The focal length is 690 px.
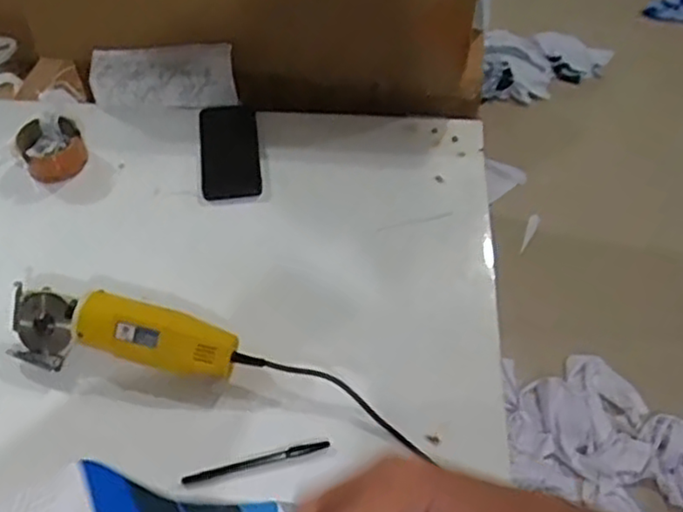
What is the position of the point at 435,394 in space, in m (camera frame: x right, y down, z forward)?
(0.101, 0.149, 0.754)

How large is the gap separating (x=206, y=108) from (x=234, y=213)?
19.6 centimetres

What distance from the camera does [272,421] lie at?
2.313ft

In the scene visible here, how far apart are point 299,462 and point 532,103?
5.847ft

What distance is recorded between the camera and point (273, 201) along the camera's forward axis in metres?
0.89

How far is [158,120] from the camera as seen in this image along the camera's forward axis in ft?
3.30

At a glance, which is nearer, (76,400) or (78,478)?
(78,478)

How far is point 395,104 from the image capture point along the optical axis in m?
1.00

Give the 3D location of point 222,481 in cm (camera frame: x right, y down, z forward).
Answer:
(-11.5, 21.9, 66.9)

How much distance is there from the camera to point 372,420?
0.69 m

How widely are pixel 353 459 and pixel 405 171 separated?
1.310 ft

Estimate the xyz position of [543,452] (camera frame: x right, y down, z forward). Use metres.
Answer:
(0.425, 0.414, 1.475)

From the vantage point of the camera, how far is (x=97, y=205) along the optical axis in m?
0.89

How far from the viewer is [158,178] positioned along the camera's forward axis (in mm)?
906

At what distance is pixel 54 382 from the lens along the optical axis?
2.392 ft

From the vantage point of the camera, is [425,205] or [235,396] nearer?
[235,396]

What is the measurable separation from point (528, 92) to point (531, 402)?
107.8 cm

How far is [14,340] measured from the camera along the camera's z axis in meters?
0.74

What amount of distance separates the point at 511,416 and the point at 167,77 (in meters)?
0.99

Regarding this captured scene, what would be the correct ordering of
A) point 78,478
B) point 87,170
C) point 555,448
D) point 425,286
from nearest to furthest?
1. point 78,478
2. point 425,286
3. point 87,170
4. point 555,448

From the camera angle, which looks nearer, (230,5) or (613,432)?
(230,5)

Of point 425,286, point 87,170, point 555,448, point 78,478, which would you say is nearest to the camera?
point 78,478

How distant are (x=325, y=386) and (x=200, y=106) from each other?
49.3cm
